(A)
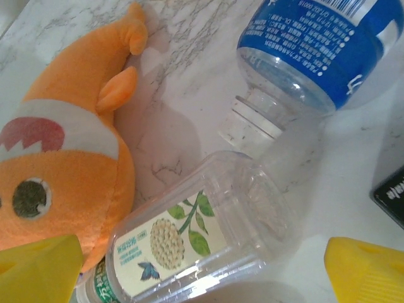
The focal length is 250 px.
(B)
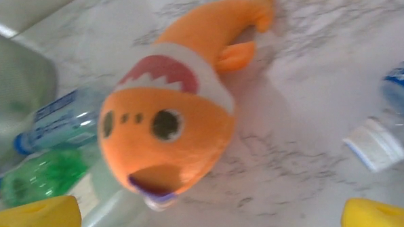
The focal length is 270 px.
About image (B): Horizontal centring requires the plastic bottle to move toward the right.
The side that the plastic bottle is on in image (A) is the right.
